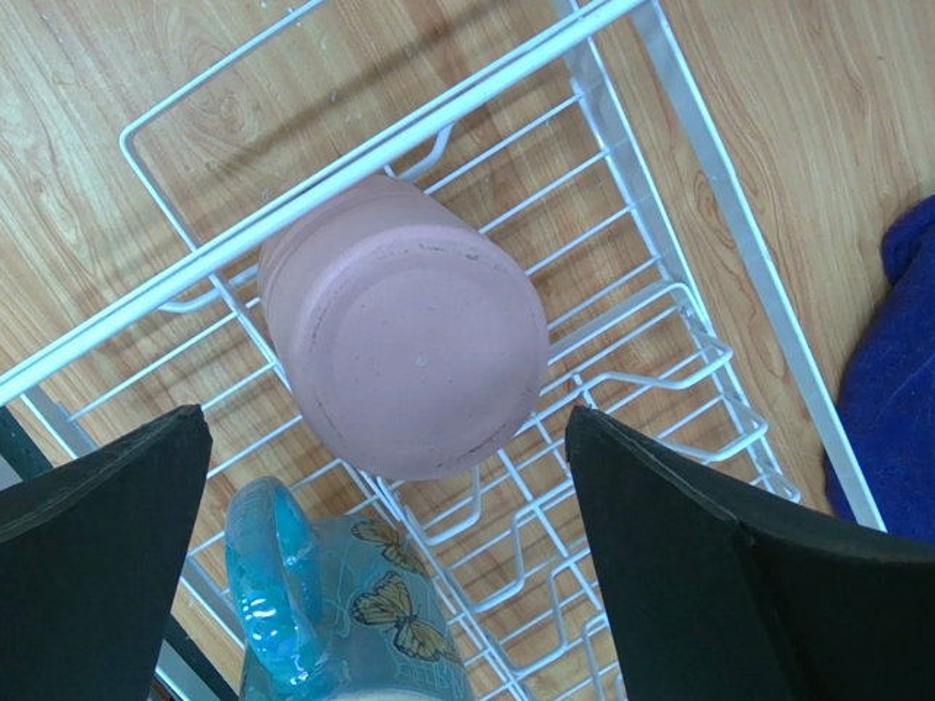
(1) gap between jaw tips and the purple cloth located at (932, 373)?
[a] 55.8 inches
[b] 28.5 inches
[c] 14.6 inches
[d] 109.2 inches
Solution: [c] 14.6 inches
